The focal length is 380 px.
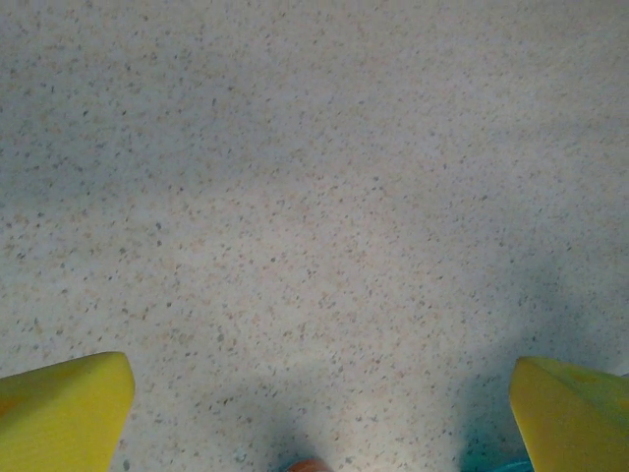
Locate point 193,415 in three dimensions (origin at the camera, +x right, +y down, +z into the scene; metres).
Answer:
(-0.074, 0.110, 0.232)

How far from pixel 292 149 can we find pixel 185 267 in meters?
0.120

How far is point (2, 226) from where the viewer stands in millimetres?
225

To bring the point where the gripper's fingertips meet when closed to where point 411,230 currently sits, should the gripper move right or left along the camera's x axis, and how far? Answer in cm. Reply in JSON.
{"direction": "right", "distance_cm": 7.8}

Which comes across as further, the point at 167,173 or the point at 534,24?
the point at 534,24

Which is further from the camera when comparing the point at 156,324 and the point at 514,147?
the point at 514,147

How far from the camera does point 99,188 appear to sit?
0.811 feet

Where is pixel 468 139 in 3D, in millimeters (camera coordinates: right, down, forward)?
(145, -91, 358)

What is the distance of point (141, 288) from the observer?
9.47 inches

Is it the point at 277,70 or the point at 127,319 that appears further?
the point at 277,70

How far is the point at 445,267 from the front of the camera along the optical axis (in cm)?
31.5

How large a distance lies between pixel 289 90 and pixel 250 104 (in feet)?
0.119

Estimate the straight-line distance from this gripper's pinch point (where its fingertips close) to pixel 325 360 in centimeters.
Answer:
18.0

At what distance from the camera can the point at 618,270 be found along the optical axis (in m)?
0.378

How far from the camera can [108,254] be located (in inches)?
9.42

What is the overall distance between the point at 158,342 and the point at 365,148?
0.213 m

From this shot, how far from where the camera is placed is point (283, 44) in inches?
12.57

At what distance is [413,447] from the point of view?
269 mm

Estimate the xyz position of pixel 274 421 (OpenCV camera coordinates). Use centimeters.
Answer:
(-2.6, 12.0, 24.5)

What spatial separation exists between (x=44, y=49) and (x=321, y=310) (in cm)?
26.1

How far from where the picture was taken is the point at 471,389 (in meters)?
0.295

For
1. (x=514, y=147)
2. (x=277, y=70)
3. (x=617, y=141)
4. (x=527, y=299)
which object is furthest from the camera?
(x=617, y=141)

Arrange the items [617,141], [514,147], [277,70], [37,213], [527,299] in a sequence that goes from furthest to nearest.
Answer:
[617,141], [514,147], [527,299], [277,70], [37,213]

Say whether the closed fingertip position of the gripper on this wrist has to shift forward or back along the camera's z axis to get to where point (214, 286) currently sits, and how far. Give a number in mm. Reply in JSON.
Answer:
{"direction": "forward", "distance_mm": 162}

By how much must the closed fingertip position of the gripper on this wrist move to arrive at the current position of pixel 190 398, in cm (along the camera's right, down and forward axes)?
(-7.8, 6.6, 14.1)

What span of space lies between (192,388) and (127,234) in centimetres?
10.6

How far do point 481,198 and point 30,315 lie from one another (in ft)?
1.143
